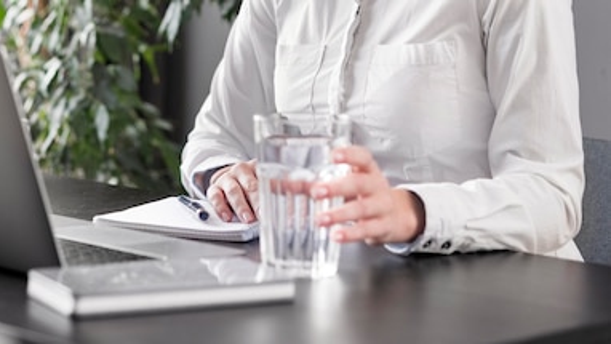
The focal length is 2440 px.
From the lens, the glass of water @ x=291, y=189 is about 1.89 m away.
The book @ x=155, y=287 is at a depth of 1.73 m.
Of point x=599, y=100 and point x=287, y=136, nearest the camera position is point x=287, y=136.
From the lens, the open notebook @ x=178, y=221 is about 2.14 m away.
In camera coordinates, point x=207, y=132 has a depth of 2.50 m.
